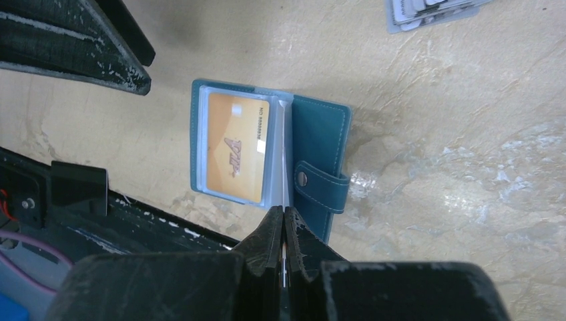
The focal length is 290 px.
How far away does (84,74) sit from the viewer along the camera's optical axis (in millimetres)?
153

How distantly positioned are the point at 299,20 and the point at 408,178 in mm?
141

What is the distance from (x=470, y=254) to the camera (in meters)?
0.214

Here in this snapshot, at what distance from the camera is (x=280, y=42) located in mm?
219

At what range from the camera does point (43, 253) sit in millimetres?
379

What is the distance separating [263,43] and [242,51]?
0.063 feet

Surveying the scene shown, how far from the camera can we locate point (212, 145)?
0.247m

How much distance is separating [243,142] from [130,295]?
0.209 m

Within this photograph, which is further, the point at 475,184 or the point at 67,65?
the point at 475,184

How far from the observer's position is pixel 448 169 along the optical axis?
8.02 inches

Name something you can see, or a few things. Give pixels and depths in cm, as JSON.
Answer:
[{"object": "white snap stud", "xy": [302, 178], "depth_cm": 18.7}]

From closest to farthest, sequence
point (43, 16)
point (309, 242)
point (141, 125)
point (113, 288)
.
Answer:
1. point (113, 288)
2. point (309, 242)
3. point (43, 16)
4. point (141, 125)

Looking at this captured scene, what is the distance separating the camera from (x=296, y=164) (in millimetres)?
195

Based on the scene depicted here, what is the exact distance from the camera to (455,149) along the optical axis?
0.654 feet

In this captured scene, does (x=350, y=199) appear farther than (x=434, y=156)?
Yes

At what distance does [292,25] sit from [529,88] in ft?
0.527

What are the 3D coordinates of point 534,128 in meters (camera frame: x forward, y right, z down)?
(0.182, 0.156, -0.023)

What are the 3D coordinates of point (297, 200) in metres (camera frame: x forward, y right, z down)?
(0.197, 0.006, 0.024)
